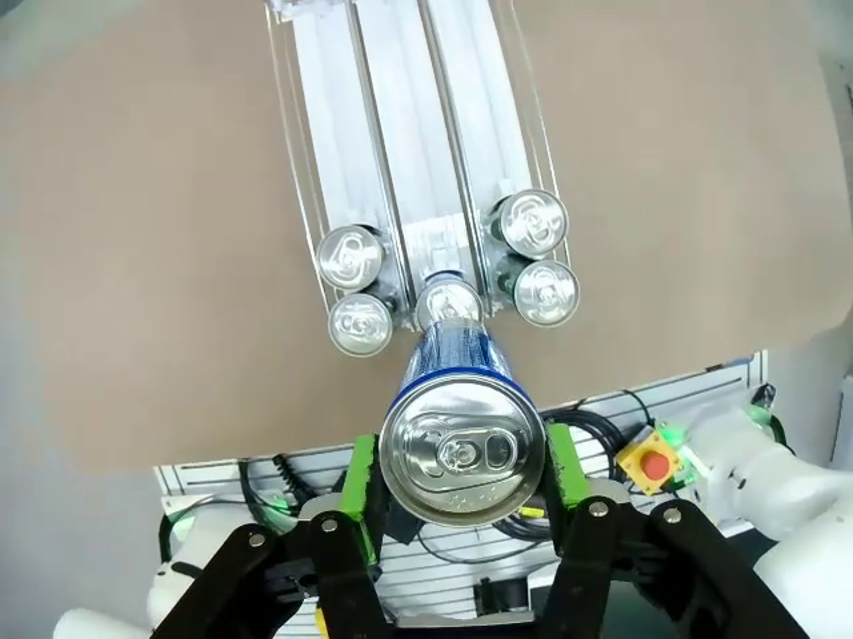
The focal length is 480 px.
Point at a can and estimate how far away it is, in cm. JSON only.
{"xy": [463, 431], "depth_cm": 13.3}
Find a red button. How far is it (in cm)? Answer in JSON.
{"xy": [656, 465], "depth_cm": 59.0}
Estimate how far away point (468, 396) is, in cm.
13.4
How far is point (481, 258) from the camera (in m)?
0.490
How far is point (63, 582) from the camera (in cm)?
171.8
